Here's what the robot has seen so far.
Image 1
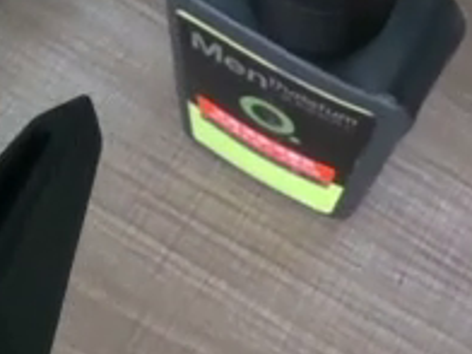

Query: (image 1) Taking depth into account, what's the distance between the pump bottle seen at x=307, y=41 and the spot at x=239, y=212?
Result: ~10.9 centimeters.
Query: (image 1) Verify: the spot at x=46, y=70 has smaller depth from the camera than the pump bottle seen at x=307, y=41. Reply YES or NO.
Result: NO.
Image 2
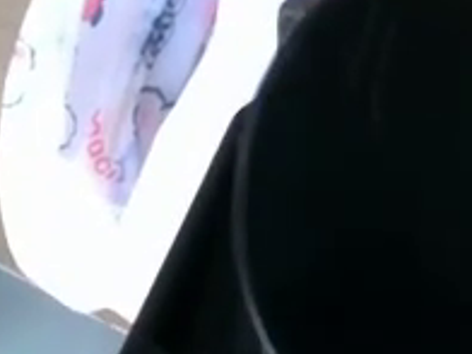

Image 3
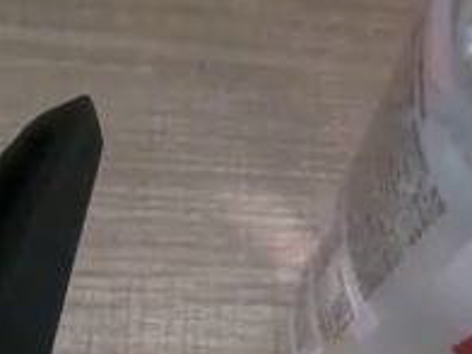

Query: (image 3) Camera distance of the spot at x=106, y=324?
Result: ~20.1 centimeters.
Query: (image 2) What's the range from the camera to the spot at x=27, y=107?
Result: ~47.2 centimeters.
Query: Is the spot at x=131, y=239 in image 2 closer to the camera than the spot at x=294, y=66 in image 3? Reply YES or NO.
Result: NO.
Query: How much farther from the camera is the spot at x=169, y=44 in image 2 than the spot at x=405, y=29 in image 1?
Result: 32.3 centimeters.
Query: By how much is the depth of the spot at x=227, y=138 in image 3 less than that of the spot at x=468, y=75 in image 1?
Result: 5.4 centimeters.
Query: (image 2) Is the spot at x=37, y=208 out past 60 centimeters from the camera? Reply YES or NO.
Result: NO.
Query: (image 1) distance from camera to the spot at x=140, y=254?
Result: ~25.6 centimeters.
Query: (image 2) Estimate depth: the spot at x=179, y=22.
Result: ~48.5 centimeters.
